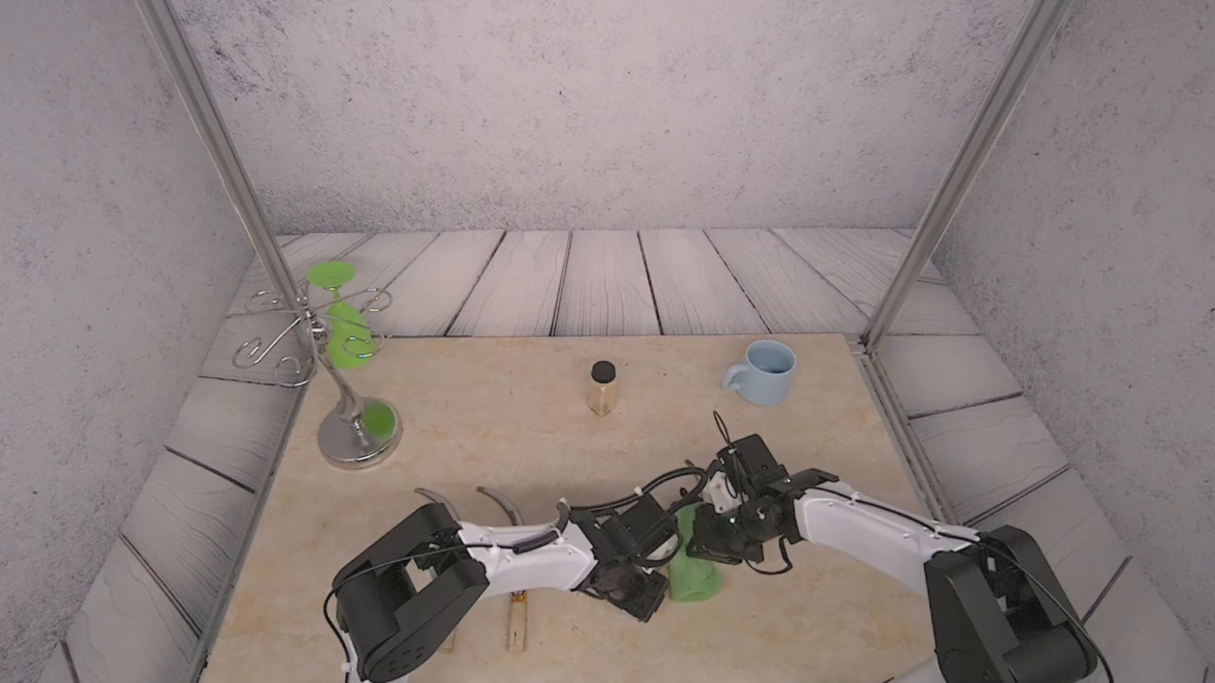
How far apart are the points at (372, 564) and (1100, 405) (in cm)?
88.5
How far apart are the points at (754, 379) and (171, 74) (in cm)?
103.5
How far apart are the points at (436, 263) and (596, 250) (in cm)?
30.6
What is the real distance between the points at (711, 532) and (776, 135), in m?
0.633
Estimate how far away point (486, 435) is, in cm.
108.7
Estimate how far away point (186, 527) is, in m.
0.860
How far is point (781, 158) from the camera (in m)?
0.977
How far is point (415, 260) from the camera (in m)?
1.134
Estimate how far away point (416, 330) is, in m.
1.269
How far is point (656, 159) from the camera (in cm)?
98.5
